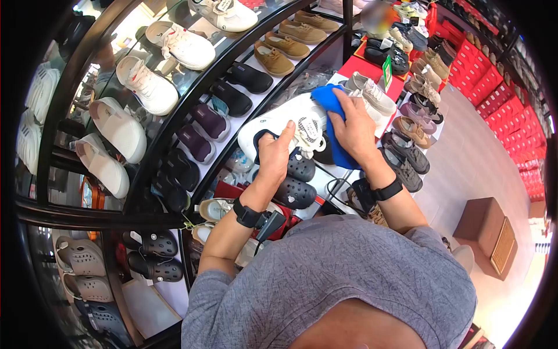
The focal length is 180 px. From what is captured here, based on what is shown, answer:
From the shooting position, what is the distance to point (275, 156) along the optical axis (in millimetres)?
304

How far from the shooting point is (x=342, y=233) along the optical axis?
0.241 m

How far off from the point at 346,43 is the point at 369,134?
2.702ft

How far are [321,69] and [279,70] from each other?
51.5 centimetres

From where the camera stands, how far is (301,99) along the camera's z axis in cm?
33.6

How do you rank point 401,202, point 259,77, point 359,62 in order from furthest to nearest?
point 359,62
point 259,77
point 401,202

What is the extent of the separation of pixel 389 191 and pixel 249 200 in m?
0.261

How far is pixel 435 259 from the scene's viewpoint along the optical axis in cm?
14.7

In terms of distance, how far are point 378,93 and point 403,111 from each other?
26.0 cm

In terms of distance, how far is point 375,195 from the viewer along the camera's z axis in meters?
0.319

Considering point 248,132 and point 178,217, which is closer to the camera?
point 248,132

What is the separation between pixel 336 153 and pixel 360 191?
0.320ft

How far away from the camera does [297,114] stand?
0.327m

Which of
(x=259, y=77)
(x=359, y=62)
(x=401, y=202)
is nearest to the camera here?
(x=401, y=202)

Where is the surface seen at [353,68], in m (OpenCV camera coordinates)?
(0.442, -0.734, 0.967)

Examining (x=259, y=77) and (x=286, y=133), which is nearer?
(x=286, y=133)

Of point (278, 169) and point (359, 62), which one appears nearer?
point (278, 169)

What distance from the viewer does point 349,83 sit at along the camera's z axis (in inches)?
24.36

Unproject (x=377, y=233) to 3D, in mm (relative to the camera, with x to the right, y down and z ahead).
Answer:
(127, 77, 220)

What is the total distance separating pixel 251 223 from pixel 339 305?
0.218 m

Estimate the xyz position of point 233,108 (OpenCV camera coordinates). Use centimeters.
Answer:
(-18.8, -24.6, 57.6)

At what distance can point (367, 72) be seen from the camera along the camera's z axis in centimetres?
93.2

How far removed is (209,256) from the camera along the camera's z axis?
0.971 ft
